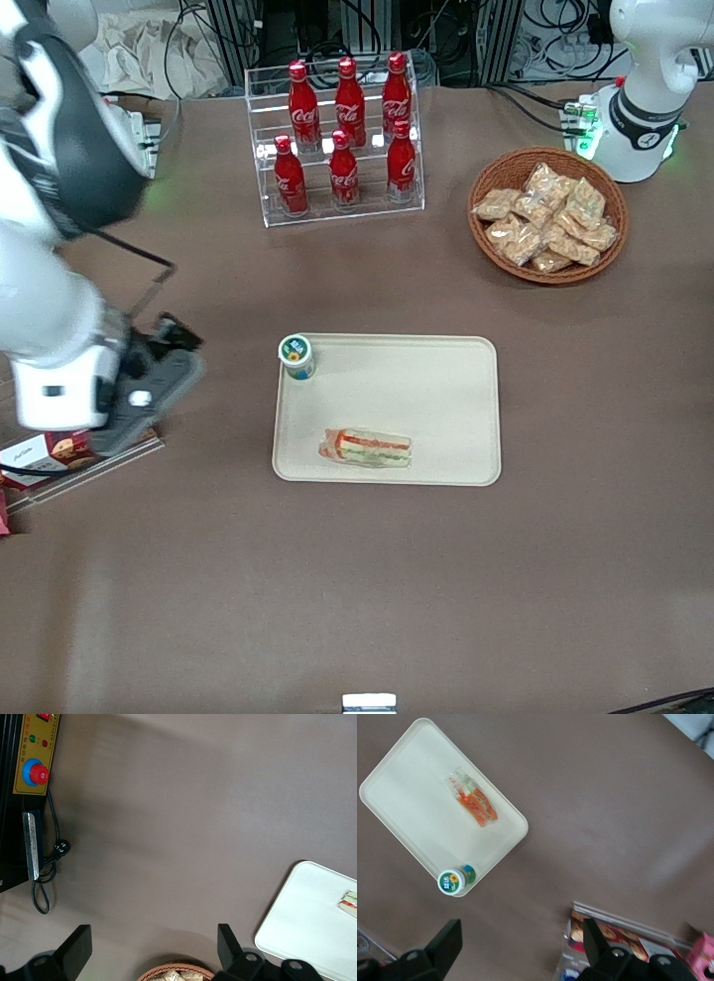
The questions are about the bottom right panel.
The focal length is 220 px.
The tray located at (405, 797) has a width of 10.7 inches.
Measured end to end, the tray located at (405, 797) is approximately 15.3 inches.
